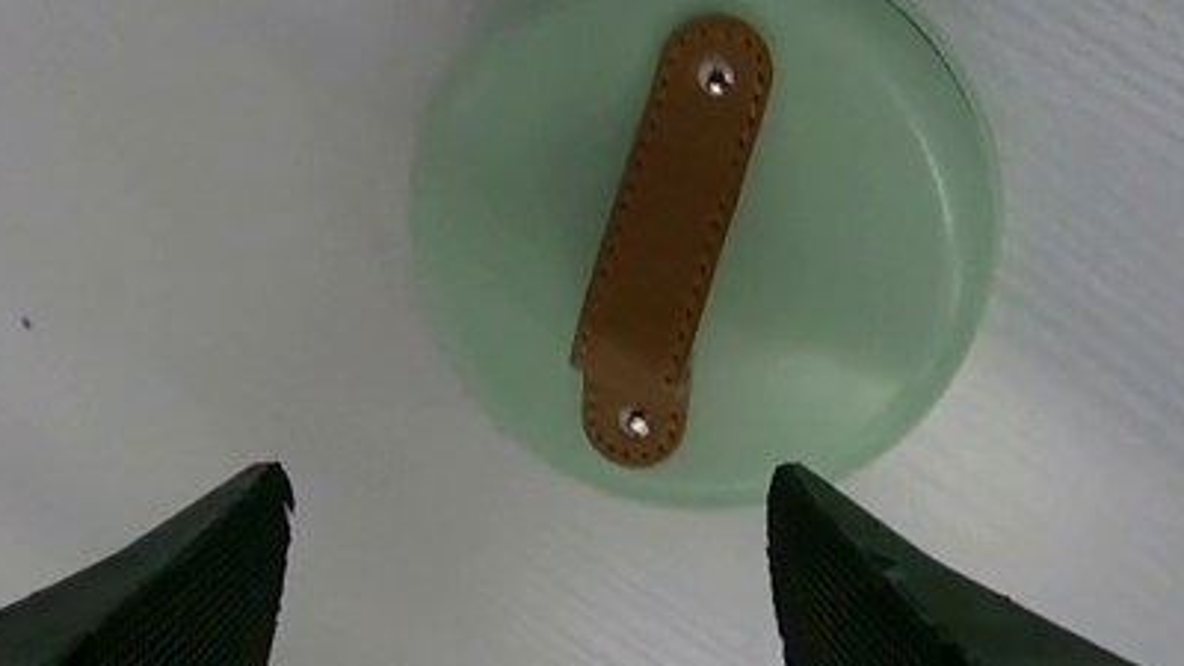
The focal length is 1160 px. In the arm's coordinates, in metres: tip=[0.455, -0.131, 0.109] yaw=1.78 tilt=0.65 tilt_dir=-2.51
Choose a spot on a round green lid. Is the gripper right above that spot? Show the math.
Round green lid: pixel (705, 202)
Spot straight below the gripper: (626, 341)
Gap right in the image: about 0.012 m
Gap up in the image: about 0.024 m
Image right, in the arm's axes = (cos(yaw), sin(yaw)) = (cos(1.78), sin(1.78)) = (-0.208, 0.978)
Image up, in the arm's axes = (-sin(yaw), cos(yaw)) = (-0.978, -0.208)
Move = gap right * image right + gap up * image up = 0.012 * (-0.208, 0.978) + 0.024 * (-0.978, -0.208) = (-0.026, 0.007) m
Goal = tip + move = (0.455, -0.131) + (-0.026, 0.007) = (0.429, -0.124) m
Length of the move = sqrt((-0.026)^2 + 0.007^2) = 0.027 m
Lined up (within 0.02 m)? 0.027 >= 0.02, so no
